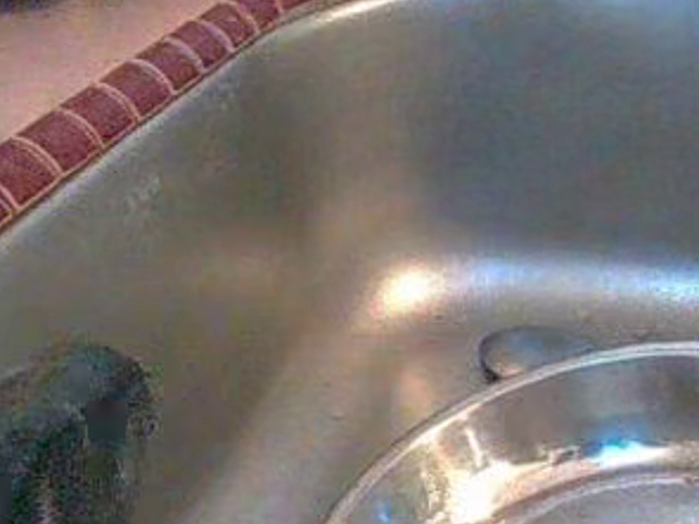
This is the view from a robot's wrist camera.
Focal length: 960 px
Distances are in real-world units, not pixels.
How far would I have to move to get from the point at (318, 171) to the point at (143, 122) in a straight line? Reply in plain English.
Somewhere around 88 mm.
What depth does the camera see the point at (126, 176) at? Reply in plain English.
Its depth is about 288 mm.
Say the depth of the point at (337, 321). Reply in plain English.
Roughly 383 mm from the viewpoint.
From where the camera sits, does the point at (283, 29) lie nearer than the point at (143, 122)? Yes or no?
No.
How far does the point at (576, 100) lie from the point of view of this shot? Reply in plain English.
The depth is 364 mm.
what is distance of the point at (318, 171) to the camera
Reply in plain English.
Roughly 369 mm.
